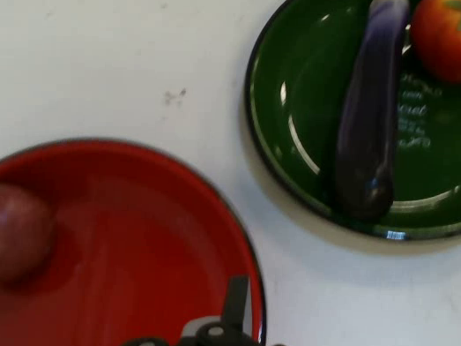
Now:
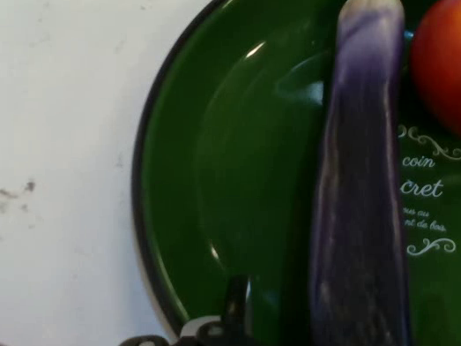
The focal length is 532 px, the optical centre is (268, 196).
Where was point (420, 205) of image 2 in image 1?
[410, 118]
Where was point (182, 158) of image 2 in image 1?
[270, 79]
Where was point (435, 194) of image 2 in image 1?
[421, 113]
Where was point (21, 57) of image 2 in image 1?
[181, 23]
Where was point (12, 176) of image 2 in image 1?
[173, 86]
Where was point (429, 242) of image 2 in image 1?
[414, 139]
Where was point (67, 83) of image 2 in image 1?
[207, 38]
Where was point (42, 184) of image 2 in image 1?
[190, 91]
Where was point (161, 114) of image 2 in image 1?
[262, 52]
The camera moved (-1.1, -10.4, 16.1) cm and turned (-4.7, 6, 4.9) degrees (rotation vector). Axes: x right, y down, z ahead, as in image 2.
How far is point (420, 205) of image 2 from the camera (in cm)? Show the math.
In image 1: (410, 118)
Lens distortion: small
With the camera's turn undone = (410, 118) rotated by (4.7, -6, -4.9) degrees = (345, 65)
Shift in y = 65 - 205 = -140 px
Pixels from centre = 65 - 196 = -131 px
Depth = (focal length * move down - pixels from centre * move ahead) / shift = (532 * (-10.4) - (-131) * 16.1) / (-140) = (-5532.8 - (-2109.1)) / (-140) = -3423.7 / (-140) = 24.5 cm
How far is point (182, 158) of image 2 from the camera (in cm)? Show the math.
In image 1: (270, 79)
Lens distortion: small
With the camera's turn undone = (270, 79) rotated by (4.7, -6, -4.9) degrees = (201, 34)
Shift in y = 34 - 158 = -124 px
Pixels from centre = 34 - 196 = -162 px
Depth = (focal length * move down - pixels from centre * move ahead) / shift = (532 * (-10.4) - (-162) * 16.1) / (-124) = (-5532.8 - (-2608.2)) / (-124) = -2924.6 / (-124) = 23.6 cm
